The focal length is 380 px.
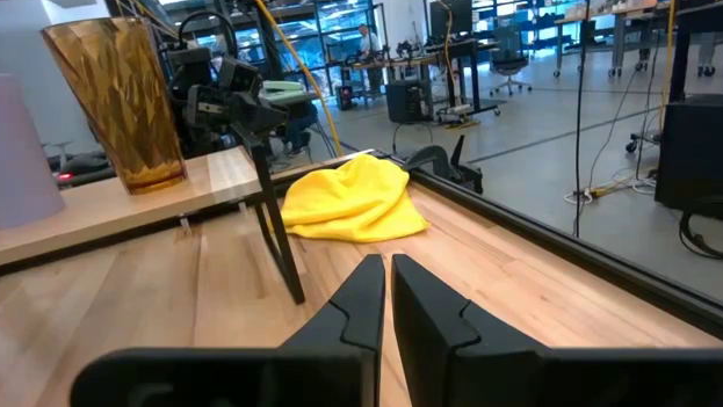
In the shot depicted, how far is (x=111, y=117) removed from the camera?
0.34 metres

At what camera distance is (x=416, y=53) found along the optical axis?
4736mm

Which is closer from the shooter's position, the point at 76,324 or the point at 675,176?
the point at 76,324

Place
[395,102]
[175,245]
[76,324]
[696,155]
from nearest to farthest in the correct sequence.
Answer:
[76,324] → [175,245] → [696,155] → [395,102]

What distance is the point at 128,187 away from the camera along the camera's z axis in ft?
1.23

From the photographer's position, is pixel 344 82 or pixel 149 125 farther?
pixel 344 82

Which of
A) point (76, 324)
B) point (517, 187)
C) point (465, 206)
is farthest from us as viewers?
point (517, 187)

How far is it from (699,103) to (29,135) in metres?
2.60

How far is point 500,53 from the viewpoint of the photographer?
15.190 feet

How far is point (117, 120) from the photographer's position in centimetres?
34.5

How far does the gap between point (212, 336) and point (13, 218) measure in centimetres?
20.9

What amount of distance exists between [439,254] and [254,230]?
303 mm

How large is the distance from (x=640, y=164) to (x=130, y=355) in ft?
11.21

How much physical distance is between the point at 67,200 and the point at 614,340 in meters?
0.53

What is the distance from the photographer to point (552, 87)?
5235 mm

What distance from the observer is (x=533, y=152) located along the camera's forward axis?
3.29 m

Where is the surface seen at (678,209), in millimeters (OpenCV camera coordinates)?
(1770, 32, 2124)

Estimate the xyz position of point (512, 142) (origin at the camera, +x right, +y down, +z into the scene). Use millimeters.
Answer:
(1430, -584, 3608)

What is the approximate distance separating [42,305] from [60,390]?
0.21m

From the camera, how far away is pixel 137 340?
0.39 meters

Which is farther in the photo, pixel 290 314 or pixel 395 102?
pixel 395 102

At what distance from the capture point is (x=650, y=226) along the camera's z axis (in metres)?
2.01

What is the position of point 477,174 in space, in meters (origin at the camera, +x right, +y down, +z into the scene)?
(0.345, -0.086, 1.133)
